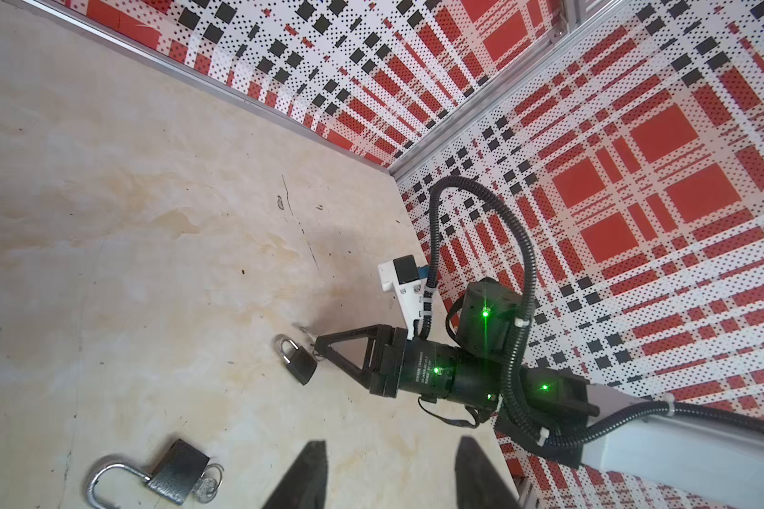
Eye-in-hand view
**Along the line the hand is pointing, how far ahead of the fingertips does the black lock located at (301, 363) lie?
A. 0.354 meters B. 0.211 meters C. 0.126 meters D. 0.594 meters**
B

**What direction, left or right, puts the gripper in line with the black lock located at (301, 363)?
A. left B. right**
A

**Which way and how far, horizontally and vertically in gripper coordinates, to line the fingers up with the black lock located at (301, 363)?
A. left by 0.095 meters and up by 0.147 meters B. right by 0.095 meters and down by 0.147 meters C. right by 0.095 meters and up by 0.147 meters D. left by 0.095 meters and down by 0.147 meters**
D

